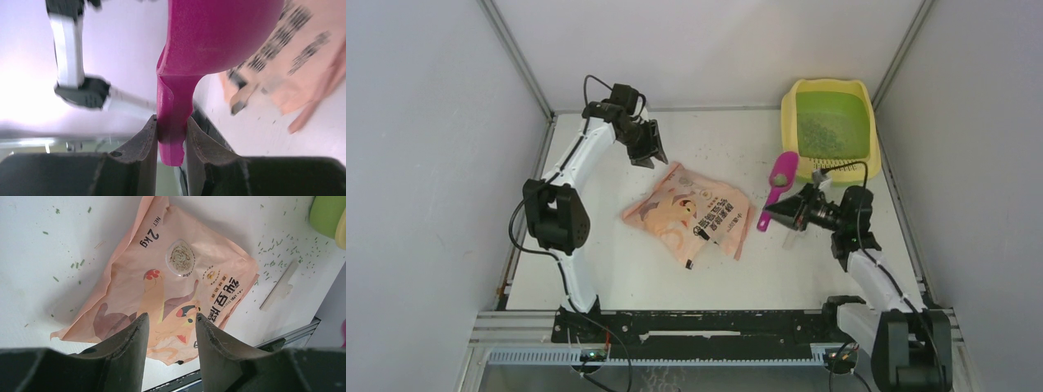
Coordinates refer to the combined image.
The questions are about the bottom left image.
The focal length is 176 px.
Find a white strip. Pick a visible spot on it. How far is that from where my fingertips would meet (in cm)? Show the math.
Where the fingertips would meet: at (172, 315), depth ≈ 14.9 cm
White strip: at (277, 289), depth ≈ 46.3 cm
Forward = object depth - fingertip depth = 46.3 - 14.9 = 31.4 cm
Right of the fingertips ≈ 27.7 cm
Down from the fingertips ≈ -3.2 cm
Straight-line distance = √(forward² + right² + down²) = √(31.4² + 27.7² + (-3.2)²) = 42.0 cm
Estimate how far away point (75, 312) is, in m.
0.27
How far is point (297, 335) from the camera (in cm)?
69.3
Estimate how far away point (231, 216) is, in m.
0.30
